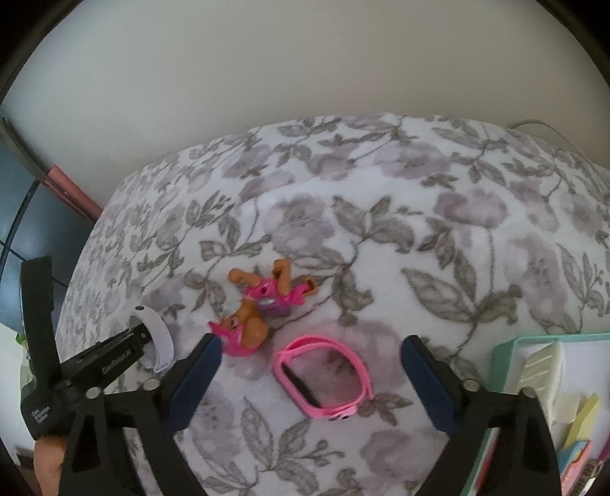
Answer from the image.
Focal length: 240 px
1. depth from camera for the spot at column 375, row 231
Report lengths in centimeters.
I'd estimate 17.4 cm.
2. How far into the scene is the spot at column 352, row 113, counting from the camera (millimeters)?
The camera is 265 mm from the spot at column 352, row 113.
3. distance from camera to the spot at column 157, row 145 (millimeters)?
Around 439 mm.
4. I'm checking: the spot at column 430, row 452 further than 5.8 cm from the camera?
Yep
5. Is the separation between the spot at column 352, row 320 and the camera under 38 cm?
Yep
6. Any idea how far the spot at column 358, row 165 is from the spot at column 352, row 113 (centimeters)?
It's about 11.7 cm.
